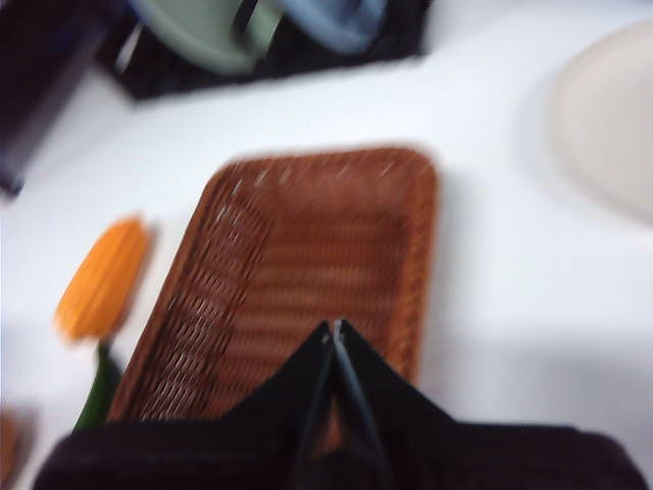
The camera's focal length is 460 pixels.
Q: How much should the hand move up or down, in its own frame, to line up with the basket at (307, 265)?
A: down: 83mm
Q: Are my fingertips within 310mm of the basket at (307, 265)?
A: yes
